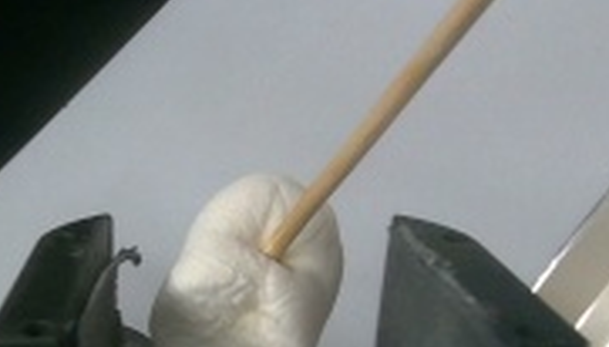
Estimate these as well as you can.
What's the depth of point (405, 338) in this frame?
about 0.098 metres
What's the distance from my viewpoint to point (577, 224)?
about 0.244 metres
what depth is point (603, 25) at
about 0.296 metres
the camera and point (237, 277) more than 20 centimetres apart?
no
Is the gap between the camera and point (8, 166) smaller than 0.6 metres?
yes
